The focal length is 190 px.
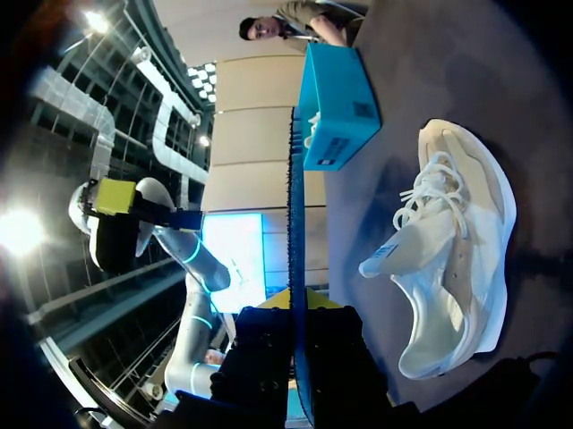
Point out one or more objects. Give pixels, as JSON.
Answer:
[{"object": "insole", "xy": [295, 224]}]

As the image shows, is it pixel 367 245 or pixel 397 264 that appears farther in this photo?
pixel 367 245

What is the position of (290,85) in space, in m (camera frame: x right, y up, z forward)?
(-0.118, 1.816, 2.070)

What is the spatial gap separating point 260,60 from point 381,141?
260.2 cm

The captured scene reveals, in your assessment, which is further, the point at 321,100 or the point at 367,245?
the point at 367,245

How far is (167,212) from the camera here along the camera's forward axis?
19.0cm

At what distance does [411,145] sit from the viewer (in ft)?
0.882

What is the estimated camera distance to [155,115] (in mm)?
3633

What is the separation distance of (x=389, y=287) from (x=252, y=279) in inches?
64.33

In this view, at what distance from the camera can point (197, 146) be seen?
6.148 m

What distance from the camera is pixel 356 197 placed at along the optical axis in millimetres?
544

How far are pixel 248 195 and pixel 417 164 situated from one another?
1907 mm

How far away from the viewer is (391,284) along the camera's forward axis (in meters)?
0.358

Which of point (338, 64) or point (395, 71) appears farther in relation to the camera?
point (338, 64)

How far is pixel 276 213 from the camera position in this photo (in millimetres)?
1985

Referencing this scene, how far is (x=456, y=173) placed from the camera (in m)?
0.123

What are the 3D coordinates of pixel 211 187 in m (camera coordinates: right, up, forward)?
(-1.013, 0.379, 1.996)

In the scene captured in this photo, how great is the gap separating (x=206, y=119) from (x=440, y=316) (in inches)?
309.52
